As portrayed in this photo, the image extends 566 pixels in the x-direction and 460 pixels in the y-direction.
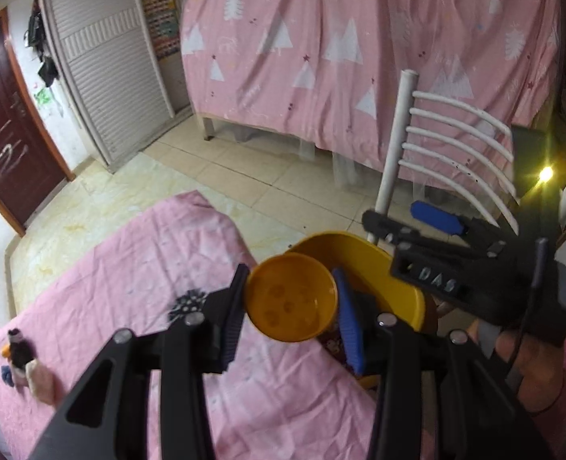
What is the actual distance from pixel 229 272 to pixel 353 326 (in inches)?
6.68

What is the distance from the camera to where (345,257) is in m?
0.417

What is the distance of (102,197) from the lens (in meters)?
1.521

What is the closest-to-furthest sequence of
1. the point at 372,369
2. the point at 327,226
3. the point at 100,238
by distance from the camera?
1. the point at 372,369
2. the point at 327,226
3. the point at 100,238

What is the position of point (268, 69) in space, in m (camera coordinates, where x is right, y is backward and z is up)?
(-0.078, -1.082, 0.822)

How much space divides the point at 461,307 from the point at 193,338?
0.414 ft

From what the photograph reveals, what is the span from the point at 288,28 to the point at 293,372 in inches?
50.44

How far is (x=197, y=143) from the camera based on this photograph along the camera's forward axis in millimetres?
1756

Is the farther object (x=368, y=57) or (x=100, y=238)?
(x=100, y=238)

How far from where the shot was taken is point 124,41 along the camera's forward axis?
3.803 ft

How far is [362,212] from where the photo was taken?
122.2cm

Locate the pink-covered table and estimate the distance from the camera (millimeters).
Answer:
(134, 267), 245 millimeters

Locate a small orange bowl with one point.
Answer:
[291,299]

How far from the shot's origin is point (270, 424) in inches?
5.67

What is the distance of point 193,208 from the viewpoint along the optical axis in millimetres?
279

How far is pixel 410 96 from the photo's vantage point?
0.337 meters

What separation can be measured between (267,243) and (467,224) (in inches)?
40.34

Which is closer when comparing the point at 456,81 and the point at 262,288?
the point at 262,288

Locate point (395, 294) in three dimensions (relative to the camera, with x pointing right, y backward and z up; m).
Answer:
(0.185, -0.370, -0.109)
